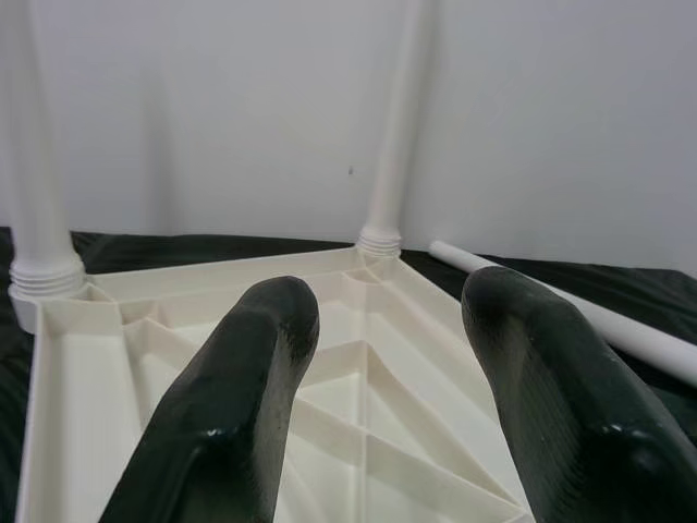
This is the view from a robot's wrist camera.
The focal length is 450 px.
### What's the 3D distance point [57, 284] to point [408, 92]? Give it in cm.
37.9 cm

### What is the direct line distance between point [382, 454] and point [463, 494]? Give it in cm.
5.1 cm

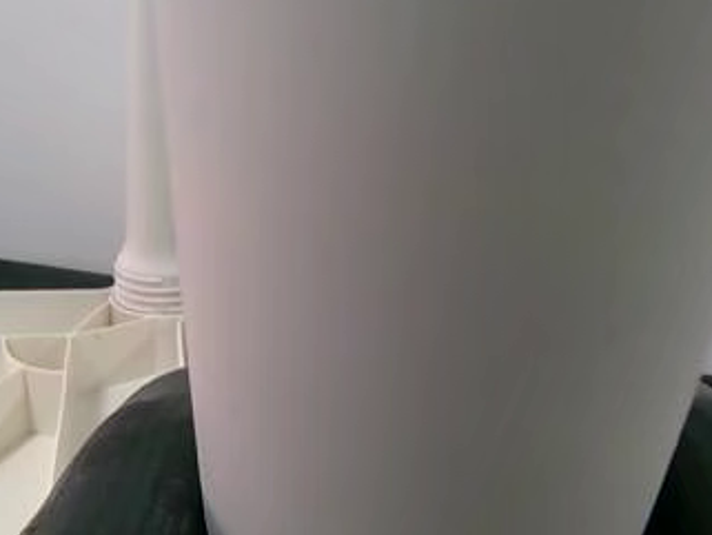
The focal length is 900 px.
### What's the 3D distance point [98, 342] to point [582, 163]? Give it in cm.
40.0 cm

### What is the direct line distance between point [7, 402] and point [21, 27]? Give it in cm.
24.6 cm

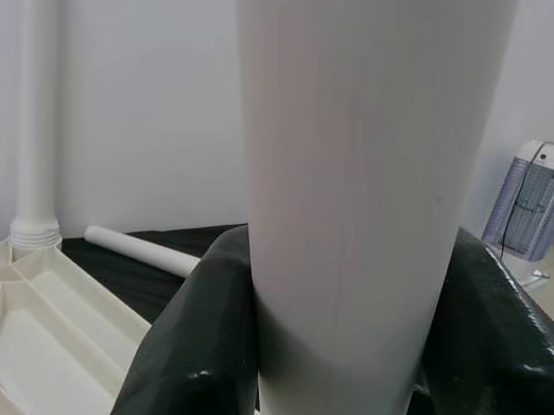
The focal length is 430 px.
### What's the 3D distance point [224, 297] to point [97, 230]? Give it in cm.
57.6 cm

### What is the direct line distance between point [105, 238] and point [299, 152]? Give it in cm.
57.3 cm

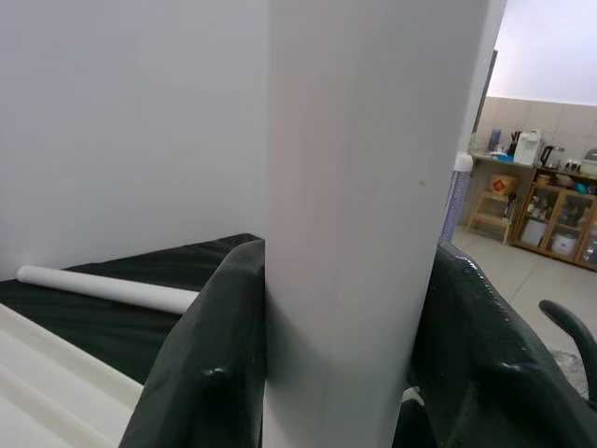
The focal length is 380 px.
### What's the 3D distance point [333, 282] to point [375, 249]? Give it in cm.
0.9 cm

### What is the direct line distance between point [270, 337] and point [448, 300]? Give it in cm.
3.4 cm

